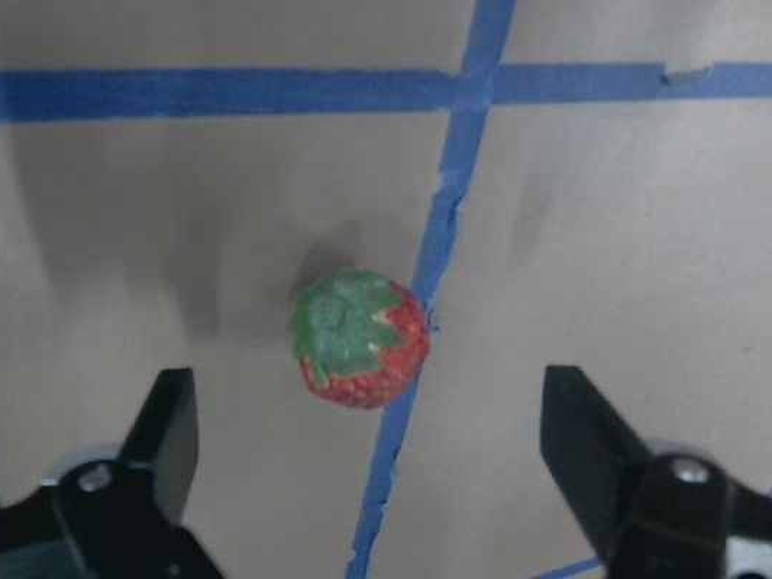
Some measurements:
In image space from the wrist cam, does the gripper go up or down toward the strawberry at pixel column 358, row 326? Up.
How far to the side of the end effector does the strawberry at pixel column 358, row 326 lie? Left: 0.3 centimeters.
